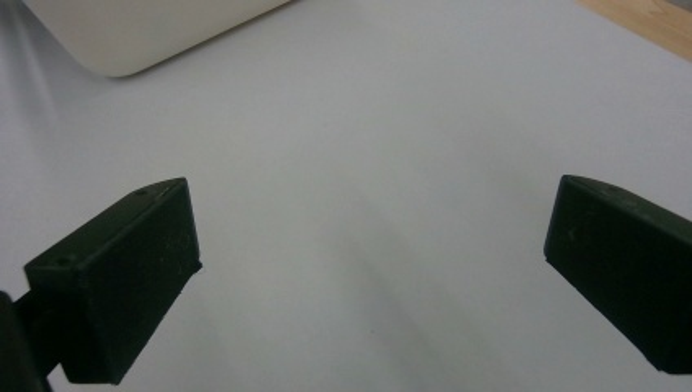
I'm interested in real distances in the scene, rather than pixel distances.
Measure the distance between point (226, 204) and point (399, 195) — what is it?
0.347ft

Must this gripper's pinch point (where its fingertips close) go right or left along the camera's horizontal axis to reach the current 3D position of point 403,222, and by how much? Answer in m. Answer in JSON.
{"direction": "right", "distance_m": 0.025}

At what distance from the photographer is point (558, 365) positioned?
0.165 m

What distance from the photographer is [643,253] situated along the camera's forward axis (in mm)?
68

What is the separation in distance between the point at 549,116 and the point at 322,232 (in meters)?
0.173

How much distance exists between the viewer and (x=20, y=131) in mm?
257

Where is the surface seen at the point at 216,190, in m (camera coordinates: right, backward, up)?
(-0.081, -0.223, 0.003)

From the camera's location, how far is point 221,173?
0.230 meters

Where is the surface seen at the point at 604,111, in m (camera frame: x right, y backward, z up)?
(0.177, -0.240, 0.057)

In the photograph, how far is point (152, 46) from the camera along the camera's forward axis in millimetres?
263

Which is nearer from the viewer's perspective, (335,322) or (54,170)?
(335,322)

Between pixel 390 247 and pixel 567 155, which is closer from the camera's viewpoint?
pixel 390 247

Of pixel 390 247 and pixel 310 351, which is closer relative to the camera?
pixel 310 351

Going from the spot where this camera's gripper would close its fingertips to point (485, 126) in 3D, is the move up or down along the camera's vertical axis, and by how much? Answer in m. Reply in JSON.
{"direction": "up", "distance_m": 0.053}

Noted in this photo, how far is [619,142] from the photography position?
8.93 inches

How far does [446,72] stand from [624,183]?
13.7cm

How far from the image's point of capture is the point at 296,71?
0.276m

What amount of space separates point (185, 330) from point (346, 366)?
85mm

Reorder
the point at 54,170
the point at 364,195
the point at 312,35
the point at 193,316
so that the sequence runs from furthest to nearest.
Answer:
the point at 312,35 → the point at 54,170 → the point at 364,195 → the point at 193,316

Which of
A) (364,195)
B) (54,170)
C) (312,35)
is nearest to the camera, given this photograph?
(364,195)

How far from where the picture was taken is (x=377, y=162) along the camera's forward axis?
22.8 cm

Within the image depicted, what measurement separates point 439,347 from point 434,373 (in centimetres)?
1.2

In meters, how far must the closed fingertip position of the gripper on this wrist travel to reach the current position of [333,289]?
0.089

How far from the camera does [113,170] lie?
23.5 cm

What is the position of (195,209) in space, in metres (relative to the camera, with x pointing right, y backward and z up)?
(-0.092, -0.217, -0.009)

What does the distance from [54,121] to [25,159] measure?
0.114ft

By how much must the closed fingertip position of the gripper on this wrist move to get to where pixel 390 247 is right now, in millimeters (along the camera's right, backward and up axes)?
(17, -86, -22)
